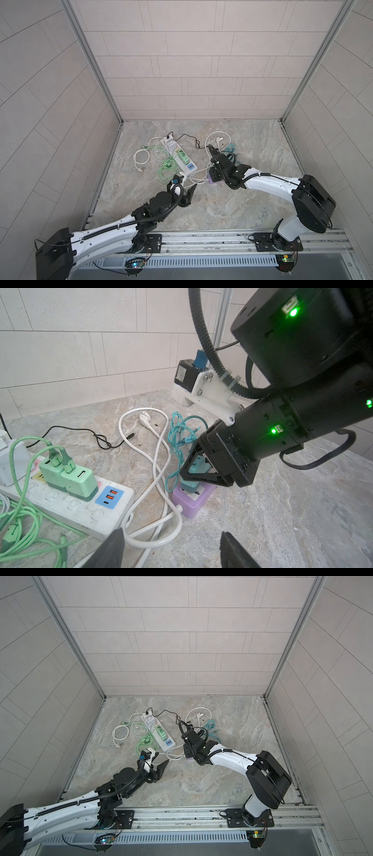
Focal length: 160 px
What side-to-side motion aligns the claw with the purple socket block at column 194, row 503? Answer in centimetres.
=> Right by 4.1 cm.
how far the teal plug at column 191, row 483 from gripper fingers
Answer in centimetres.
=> About 16.4 cm.
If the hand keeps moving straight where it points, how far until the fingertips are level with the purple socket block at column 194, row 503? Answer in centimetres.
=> About 14.0 cm.
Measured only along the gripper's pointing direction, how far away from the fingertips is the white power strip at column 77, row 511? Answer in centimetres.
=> About 11.7 cm.
